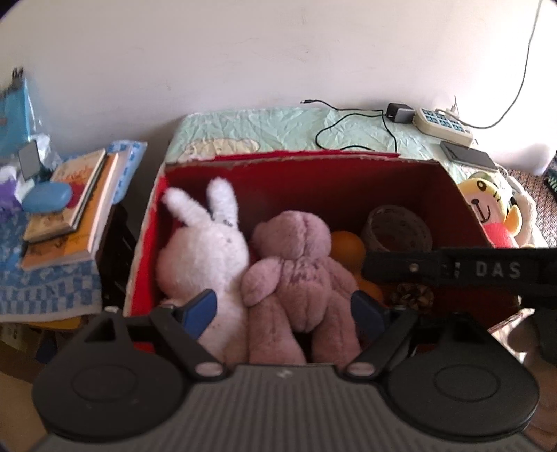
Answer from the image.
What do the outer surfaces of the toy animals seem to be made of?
They seem to be made of soft, fuzzy plush fabric.
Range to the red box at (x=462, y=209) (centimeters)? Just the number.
22.2
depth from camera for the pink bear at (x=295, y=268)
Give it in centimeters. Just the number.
19.5
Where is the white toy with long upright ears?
In the red box
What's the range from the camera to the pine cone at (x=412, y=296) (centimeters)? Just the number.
25.3
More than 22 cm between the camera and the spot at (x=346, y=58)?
Yep
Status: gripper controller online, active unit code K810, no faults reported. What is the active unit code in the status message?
The active unit code is K810.
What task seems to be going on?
Picking or placing items in a box
